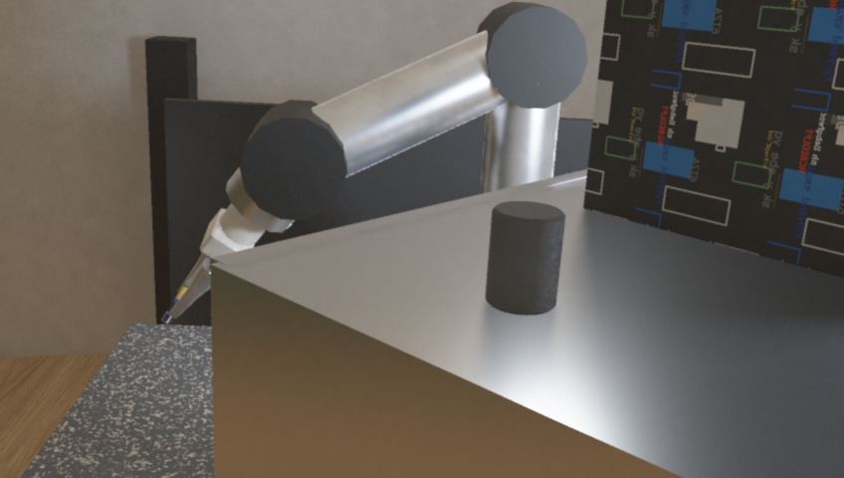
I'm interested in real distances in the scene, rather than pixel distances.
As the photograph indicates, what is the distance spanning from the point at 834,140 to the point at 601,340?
0.148 meters

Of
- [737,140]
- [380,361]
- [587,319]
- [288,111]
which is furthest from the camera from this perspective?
[288,111]

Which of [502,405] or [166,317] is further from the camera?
[166,317]

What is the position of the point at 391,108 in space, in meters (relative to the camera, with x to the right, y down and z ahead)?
(-0.030, -0.128, 0.859)

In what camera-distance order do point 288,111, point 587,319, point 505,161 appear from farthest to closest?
point 505,161 → point 288,111 → point 587,319

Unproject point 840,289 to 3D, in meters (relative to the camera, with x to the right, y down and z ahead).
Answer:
(0.168, 0.020, 0.352)

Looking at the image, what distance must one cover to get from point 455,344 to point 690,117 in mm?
186

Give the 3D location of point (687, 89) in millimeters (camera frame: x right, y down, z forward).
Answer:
(121, -68, 398)

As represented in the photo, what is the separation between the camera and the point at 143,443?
92.1 centimetres

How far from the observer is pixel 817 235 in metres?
0.370

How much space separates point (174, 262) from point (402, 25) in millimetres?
1858

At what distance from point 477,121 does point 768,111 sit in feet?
3.401

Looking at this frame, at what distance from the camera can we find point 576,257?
14.68 inches

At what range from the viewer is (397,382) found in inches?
10.95

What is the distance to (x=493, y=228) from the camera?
1.004 ft

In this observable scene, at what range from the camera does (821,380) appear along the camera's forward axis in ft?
0.883

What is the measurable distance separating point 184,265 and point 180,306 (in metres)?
0.536

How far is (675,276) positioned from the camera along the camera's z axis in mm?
356

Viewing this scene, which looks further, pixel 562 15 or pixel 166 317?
pixel 166 317

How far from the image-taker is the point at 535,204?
0.315 m

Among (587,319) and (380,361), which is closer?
(380,361)

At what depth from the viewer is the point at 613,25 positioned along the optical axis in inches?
16.47

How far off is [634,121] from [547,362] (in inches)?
7.38
